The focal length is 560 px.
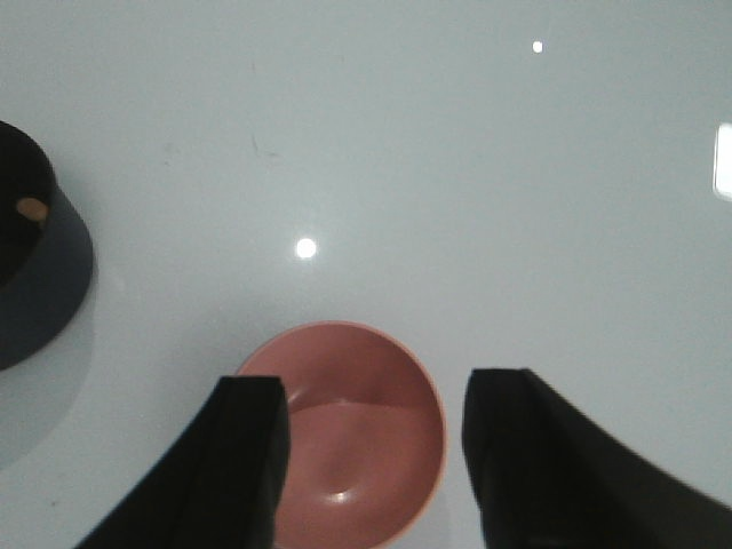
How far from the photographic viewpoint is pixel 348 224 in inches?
18.81

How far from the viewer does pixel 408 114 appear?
54.4cm

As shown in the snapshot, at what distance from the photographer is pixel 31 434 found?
38.1 centimetres

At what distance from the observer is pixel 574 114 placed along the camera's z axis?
1.812ft

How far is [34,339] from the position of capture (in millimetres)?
394

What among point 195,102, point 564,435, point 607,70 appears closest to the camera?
point 564,435

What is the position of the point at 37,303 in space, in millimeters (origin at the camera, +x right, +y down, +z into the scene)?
(-215, 28, 375)

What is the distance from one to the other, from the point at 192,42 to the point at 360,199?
0.849ft

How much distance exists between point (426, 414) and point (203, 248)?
0.226m

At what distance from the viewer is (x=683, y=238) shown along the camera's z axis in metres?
0.483

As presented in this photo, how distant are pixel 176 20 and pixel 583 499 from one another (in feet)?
2.090

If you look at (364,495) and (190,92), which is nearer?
(364,495)

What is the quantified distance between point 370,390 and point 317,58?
1.183ft

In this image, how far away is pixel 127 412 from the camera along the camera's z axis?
1.282ft

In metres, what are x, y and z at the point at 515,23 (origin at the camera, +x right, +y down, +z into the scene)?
(0.166, -0.258, 0.616)

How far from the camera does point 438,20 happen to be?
615mm

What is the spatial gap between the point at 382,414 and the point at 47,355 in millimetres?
245

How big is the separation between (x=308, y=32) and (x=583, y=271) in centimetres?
37.1

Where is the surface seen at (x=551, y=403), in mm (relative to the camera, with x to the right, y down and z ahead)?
(33, 24, 97)

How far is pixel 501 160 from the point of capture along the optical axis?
51.9cm

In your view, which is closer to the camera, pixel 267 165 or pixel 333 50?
pixel 267 165

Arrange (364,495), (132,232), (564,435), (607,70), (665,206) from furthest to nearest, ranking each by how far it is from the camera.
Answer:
(607,70) → (665,206) → (132,232) → (364,495) → (564,435)

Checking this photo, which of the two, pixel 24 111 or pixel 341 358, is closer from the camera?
pixel 341 358
